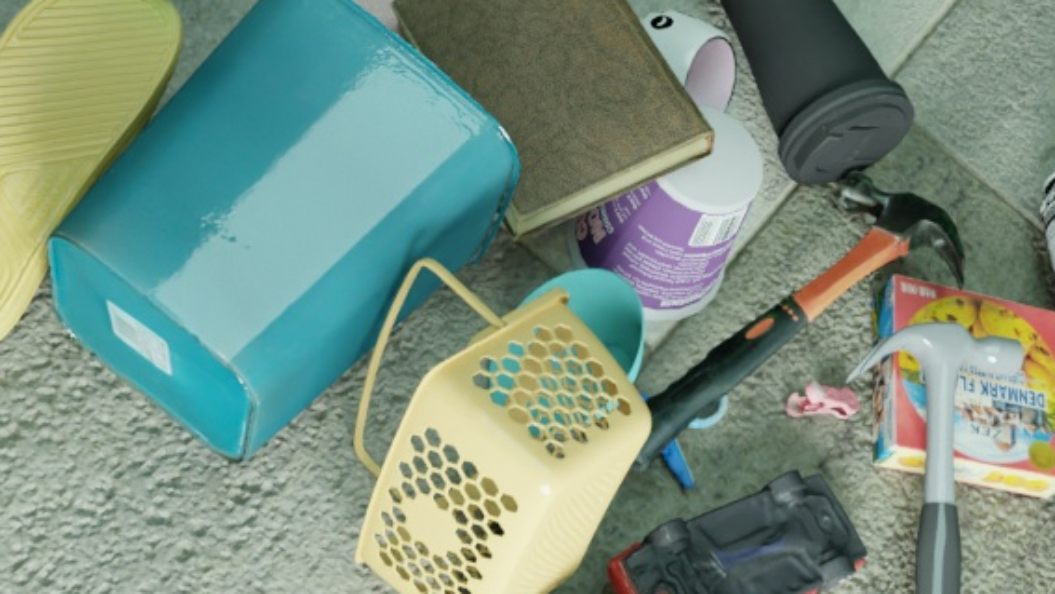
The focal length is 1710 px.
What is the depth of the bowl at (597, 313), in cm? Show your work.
Edge pixels: (524, 296), (639, 374)
Actual span ≈ 9.2 cm
Span in pixels = √((639 − 524)² + (374 − 296)²) = 139 px
Distance = focal length × actual span ÷ span in pixels = 1710 × 9.2 ÷ 139 = 113.2 cm
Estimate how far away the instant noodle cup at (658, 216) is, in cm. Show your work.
Edge pixels: (586, 265), (744, 127)
Actual span ≈ 14.6 cm
Span in pixels = √((744 − 586)² + (265 − 127)²) = 210 px
Distance = focal length × actual span ÷ span in pixels = 1710 × 14.6 ÷ 210 = 118.9 cm
